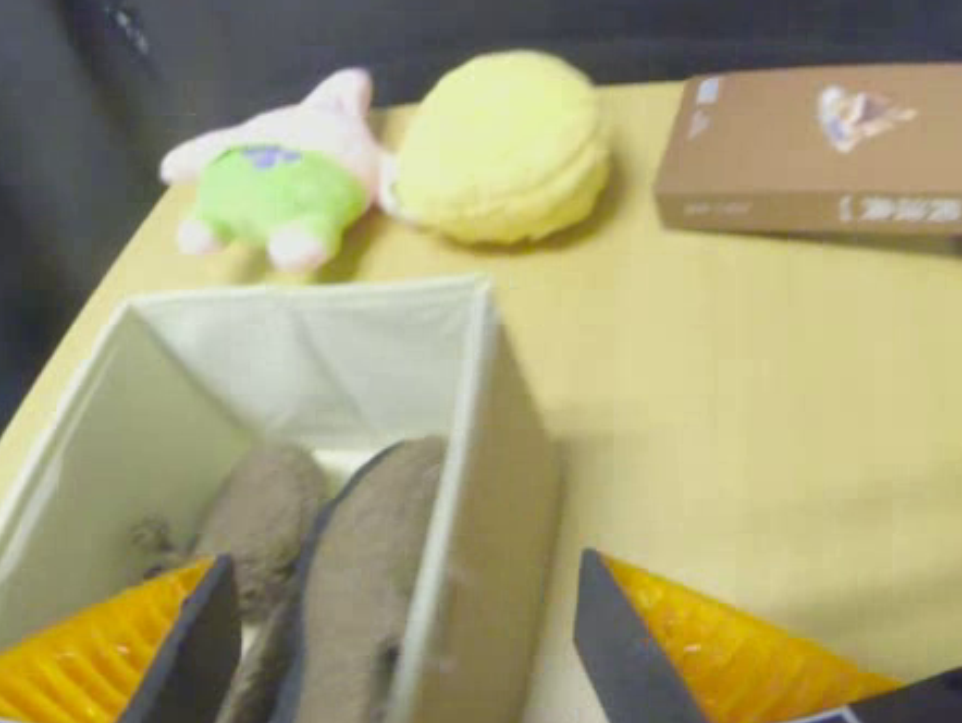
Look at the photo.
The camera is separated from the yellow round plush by 0.475 meters.
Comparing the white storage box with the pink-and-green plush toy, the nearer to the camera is the white storage box.
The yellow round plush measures 0.147 meters across.
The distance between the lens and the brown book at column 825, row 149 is 0.430 meters.
